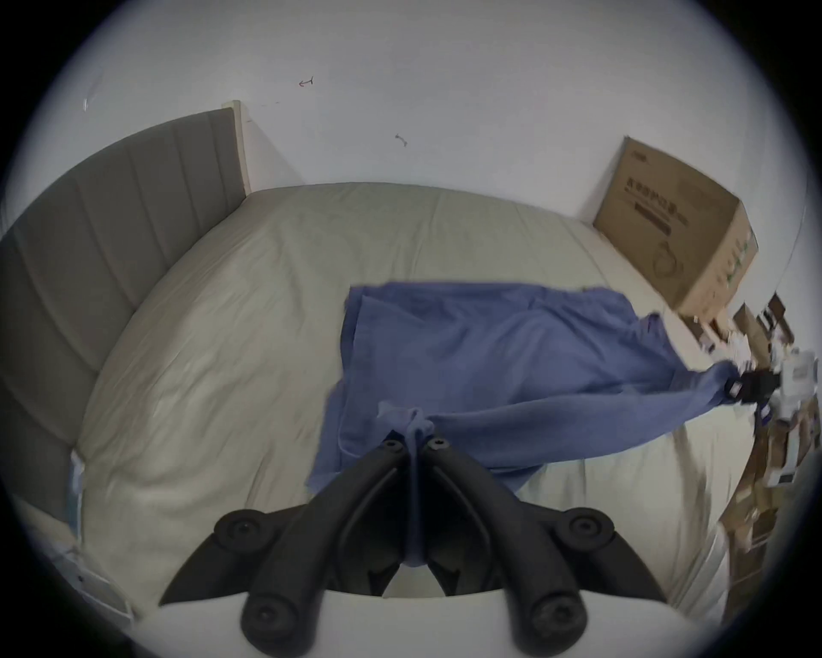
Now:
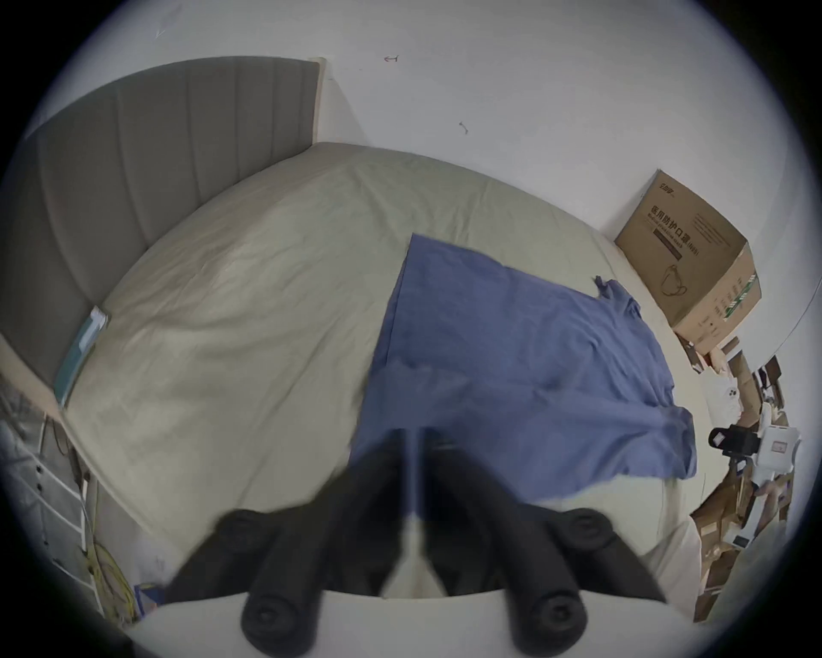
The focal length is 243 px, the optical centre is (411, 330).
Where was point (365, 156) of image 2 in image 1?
[297, 201]
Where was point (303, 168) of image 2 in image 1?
[228, 237]
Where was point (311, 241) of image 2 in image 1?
[224, 358]
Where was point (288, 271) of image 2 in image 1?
[205, 409]
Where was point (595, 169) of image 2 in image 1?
[556, 152]
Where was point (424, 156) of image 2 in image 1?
[365, 181]
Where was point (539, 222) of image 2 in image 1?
[503, 234]
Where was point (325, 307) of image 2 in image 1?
[243, 457]
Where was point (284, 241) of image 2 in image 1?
[199, 362]
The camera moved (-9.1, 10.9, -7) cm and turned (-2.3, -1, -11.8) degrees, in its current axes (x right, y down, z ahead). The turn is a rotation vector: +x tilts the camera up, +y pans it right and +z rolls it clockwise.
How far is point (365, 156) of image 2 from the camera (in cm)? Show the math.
Same point in image 1: (297, 201)
Lens distortion: too large to triangulate
Depth by eye: about 67.7 cm
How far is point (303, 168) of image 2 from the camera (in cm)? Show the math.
Same point in image 1: (228, 237)
Lens distortion: too large to triangulate
Depth by eye: about 53.1 cm
